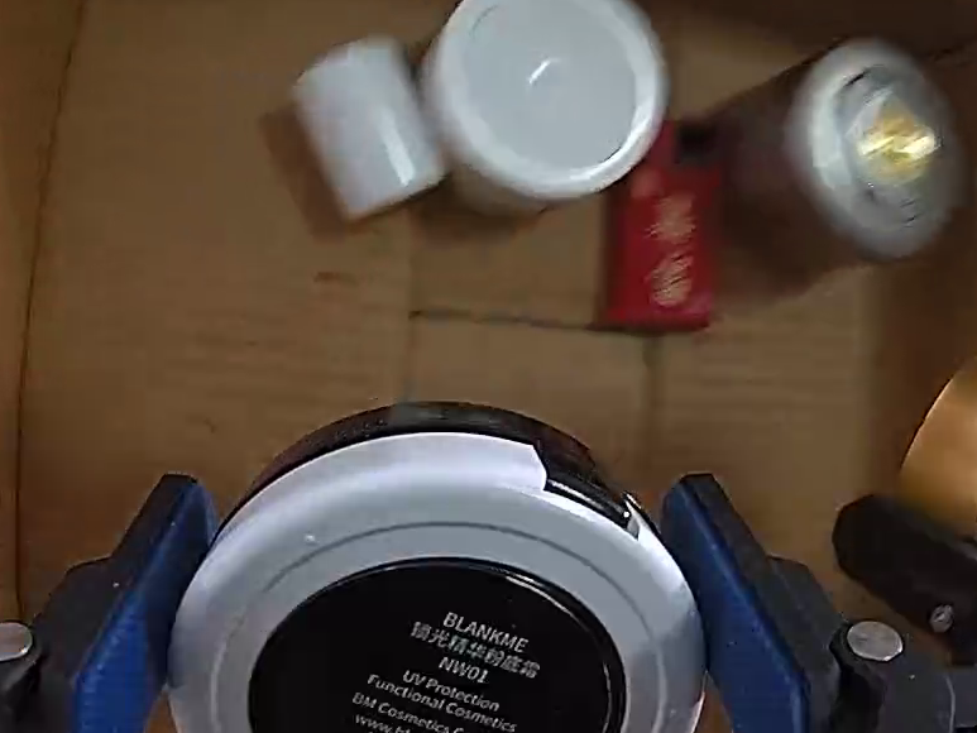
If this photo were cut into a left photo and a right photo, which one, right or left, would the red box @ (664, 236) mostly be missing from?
left
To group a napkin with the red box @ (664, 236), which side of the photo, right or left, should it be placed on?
right
